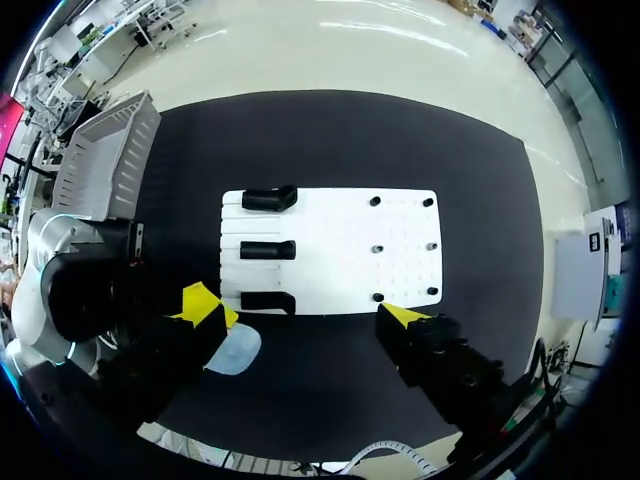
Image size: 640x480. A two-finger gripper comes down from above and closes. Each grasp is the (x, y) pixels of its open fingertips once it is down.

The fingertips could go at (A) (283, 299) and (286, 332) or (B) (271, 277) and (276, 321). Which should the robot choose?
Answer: B

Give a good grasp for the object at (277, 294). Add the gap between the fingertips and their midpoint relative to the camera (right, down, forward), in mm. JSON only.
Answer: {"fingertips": [[269, 282], [270, 316]], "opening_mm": 42, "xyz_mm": [-45, 78, 238]}

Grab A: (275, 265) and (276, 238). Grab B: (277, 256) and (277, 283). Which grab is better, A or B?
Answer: A

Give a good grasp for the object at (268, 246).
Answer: [[270, 234], [270, 269]]

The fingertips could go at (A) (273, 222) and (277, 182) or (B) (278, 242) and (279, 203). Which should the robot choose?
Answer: A

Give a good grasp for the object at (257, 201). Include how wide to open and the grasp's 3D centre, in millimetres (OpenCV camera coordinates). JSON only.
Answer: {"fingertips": [[271, 185], [271, 221]], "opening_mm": 47, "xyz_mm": [-45, -37, 255]}

